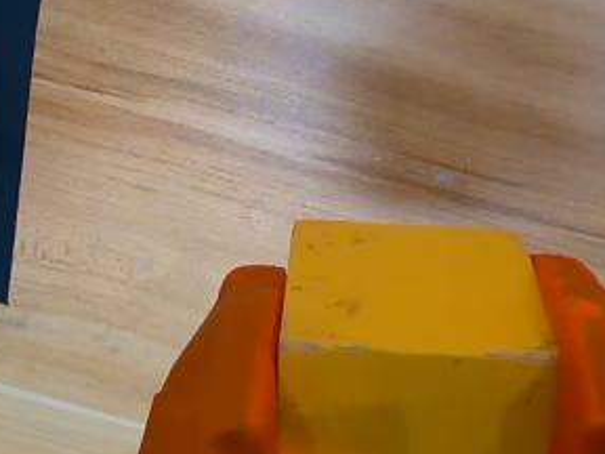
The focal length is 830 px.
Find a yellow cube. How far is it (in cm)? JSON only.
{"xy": [416, 345], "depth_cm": 11.9}
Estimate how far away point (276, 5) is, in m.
0.190
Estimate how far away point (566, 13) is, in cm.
18.4
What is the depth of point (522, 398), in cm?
12.1
